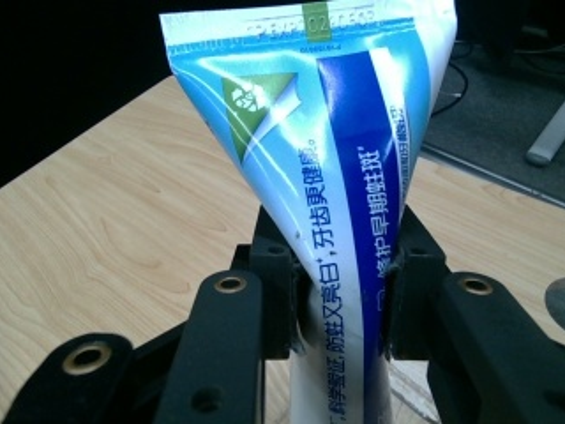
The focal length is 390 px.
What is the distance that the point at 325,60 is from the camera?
0.240ft

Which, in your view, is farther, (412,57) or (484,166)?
(484,166)

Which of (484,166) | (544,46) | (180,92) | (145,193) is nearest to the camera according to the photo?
(145,193)

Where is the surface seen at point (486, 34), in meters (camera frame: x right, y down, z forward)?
(0.758, -0.660, 1.383)

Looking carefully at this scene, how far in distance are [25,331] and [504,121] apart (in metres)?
1.454

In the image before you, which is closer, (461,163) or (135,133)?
(135,133)

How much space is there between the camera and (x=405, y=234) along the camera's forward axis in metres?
0.083

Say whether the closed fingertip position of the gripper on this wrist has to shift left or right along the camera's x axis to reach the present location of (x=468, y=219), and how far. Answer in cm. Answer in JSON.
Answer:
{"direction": "right", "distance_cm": 14.6}

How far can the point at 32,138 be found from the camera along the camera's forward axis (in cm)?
58.3

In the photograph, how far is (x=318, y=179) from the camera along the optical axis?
0.245 feet

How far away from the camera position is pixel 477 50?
5.254 feet

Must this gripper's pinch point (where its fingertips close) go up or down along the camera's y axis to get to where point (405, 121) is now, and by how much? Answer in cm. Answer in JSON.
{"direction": "up", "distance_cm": 2.4}

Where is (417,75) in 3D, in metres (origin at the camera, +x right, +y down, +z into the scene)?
(0.027, -0.027, 0.075)

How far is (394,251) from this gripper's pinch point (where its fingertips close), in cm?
3.5

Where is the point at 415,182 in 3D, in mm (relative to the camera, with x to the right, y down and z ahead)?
(126, -28, 358)

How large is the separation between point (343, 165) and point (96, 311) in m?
0.315

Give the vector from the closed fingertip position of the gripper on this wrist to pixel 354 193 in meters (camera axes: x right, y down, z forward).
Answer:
(0.000, -0.010, -0.037)

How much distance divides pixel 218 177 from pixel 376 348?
1.124ft

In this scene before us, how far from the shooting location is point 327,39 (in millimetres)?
74

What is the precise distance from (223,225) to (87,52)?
43.1 centimetres

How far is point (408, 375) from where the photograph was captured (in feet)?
0.824

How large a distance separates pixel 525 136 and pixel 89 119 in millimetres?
1281

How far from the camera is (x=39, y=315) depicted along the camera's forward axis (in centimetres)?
33.4

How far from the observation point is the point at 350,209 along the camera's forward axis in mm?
75

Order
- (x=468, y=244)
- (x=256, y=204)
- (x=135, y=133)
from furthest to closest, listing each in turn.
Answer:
(x=135, y=133) > (x=256, y=204) > (x=468, y=244)

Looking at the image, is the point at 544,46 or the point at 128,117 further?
the point at 544,46

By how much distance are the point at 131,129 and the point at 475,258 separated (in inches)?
16.43
